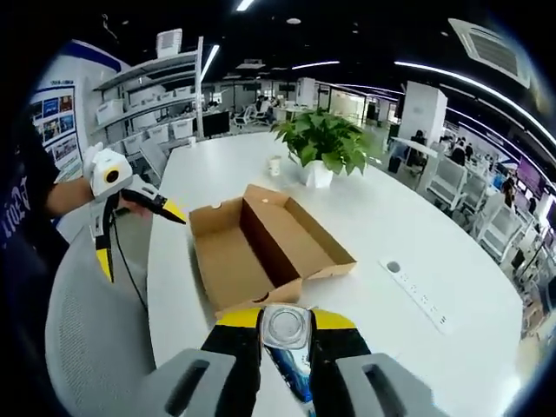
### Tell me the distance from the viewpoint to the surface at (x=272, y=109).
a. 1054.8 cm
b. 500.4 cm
b

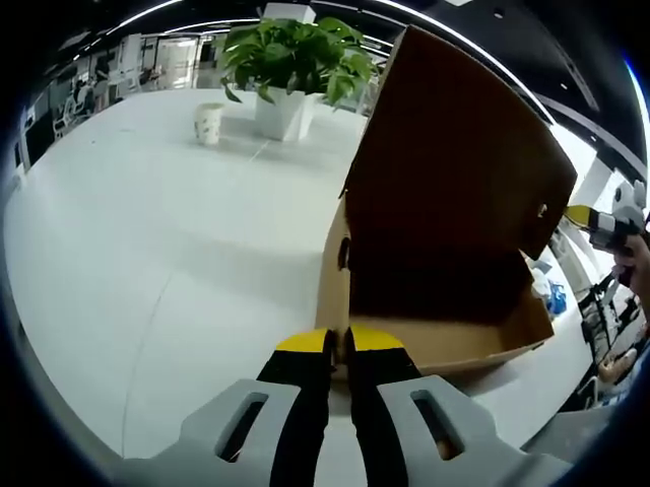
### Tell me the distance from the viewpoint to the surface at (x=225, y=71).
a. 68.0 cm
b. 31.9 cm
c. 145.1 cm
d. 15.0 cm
b

